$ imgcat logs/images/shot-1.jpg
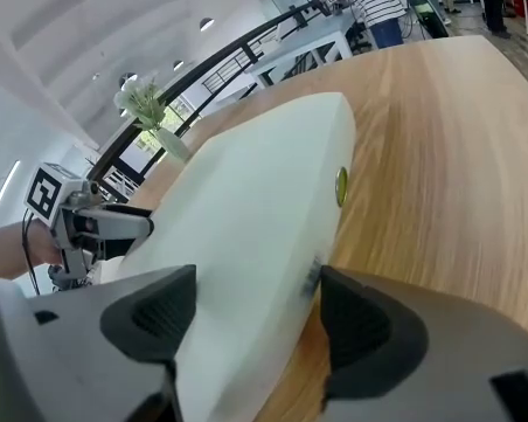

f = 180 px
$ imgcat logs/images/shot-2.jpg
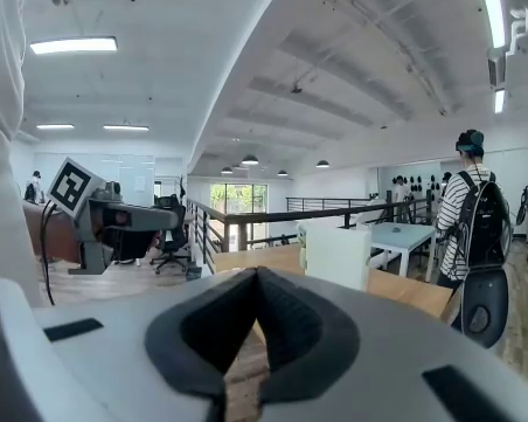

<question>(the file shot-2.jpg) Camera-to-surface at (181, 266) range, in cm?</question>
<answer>Its depth is about 273.5 cm.</answer>
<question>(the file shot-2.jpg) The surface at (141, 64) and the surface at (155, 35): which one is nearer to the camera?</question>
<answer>I'd say the surface at (155, 35).</answer>
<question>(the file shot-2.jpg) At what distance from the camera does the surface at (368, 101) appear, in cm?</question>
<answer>It's 392.6 cm away.</answer>
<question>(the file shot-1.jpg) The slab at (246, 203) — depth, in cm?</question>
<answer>I'd say 10.6 cm.</answer>
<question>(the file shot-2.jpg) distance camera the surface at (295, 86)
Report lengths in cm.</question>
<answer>That's 239.7 cm.</answer>
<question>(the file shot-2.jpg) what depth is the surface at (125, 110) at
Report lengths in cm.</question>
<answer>I'd say 377.5 cm.</answer>
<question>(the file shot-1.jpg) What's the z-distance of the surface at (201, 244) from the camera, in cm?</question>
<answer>Close to 11.0 cm.</answer>
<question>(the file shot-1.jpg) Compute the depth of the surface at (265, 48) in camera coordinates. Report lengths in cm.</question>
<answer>Its depth is about 103.7 cm.</answer>
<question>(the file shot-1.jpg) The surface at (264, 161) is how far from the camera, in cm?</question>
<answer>About 11.5 cm.</answer>
